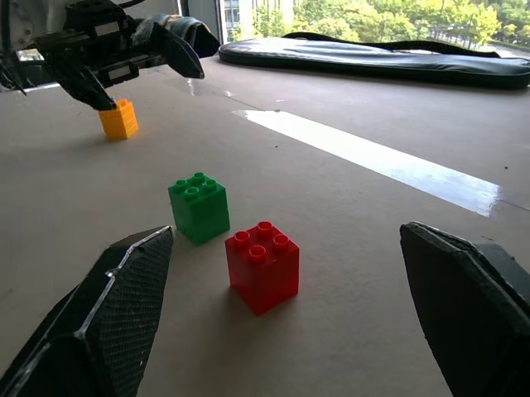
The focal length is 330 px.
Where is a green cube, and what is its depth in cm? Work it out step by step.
Position in the image: (199, 204)
Edges: (193, 175), (207, 239)
Size in the image = sqrt((207 - 193)^2 + (239 - 175)^2) = 66 px
Physical size ≈ 4.8 cm
Distance = focal length * physical size / size in the image = 330 * 4.8 / 66 = 24.0 cm
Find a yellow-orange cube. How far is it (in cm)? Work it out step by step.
Position in the image: (118, 121)
Edges: (103, 124), (134, 115)
Size in the image = sqrt((134 - 103)^2 + (124 - 115)^2) = 32 px
Physical size ≈ 3.8 cm
Distance = focal length * physical size / size in the image = 330 * 3.8 / 32 = 39.2 cm
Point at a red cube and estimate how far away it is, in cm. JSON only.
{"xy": [262, 255], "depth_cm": 16.6}
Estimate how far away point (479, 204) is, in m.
0.26
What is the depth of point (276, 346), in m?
0.17
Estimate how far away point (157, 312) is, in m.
0.09
